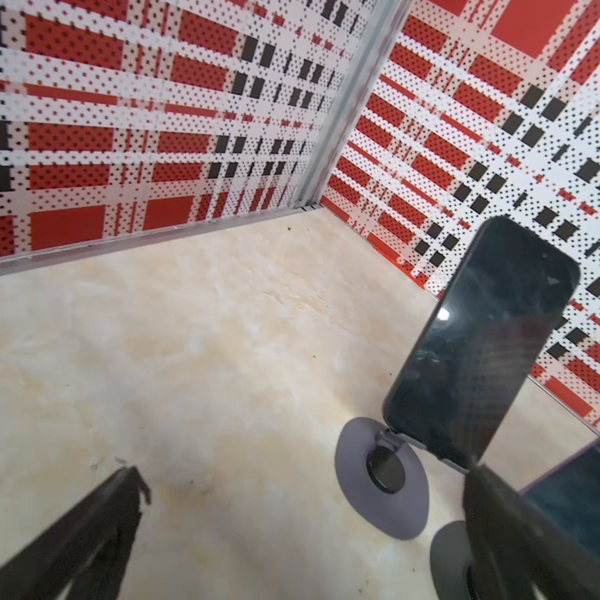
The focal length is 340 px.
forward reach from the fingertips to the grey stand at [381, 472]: 116 millimetres
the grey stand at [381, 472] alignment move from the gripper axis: Right: 63 millimetres, then down: 146 millimetres
